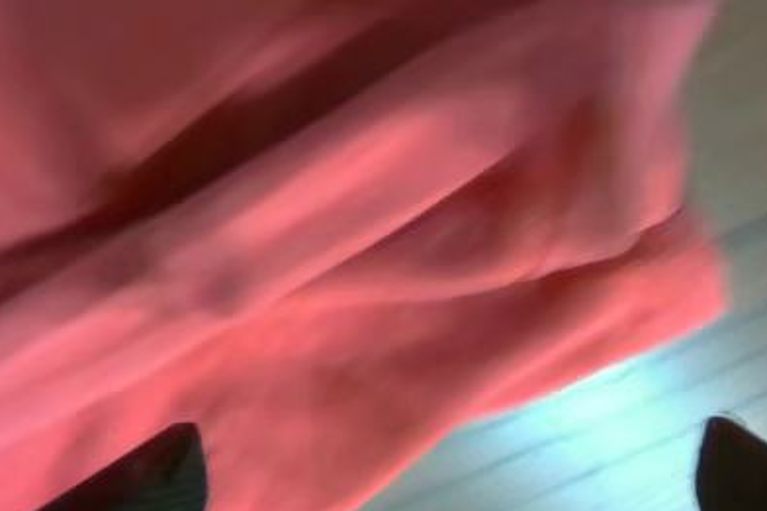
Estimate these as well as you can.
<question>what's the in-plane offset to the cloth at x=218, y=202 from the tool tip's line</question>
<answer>0.042 meters left, 0.029 meters up.</answer>
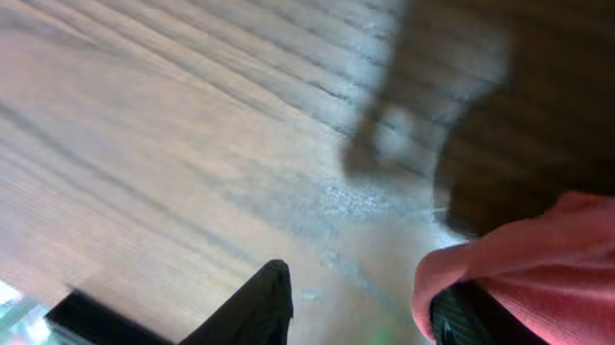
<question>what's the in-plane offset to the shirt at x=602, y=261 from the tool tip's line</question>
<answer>0.057 meters right, 0.010 meters up.</answer>
